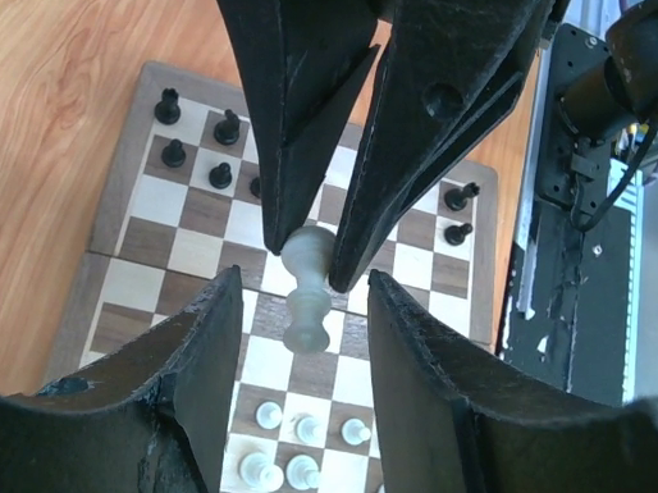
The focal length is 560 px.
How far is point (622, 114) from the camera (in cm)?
46.9
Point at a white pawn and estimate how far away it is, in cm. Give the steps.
Position in the image: (264, 476)
Opposite edges: (245, 457), (277, 489)
Span in pixels = √((277 - 245)² + (489 - 457)²) = 45 px
True span ≈ 2.7 cm
Depth = focal length × true span / span in pixels = 560 × 2.7 / 45 = 33.6 cm
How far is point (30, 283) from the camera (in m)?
0.348
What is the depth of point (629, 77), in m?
0.432
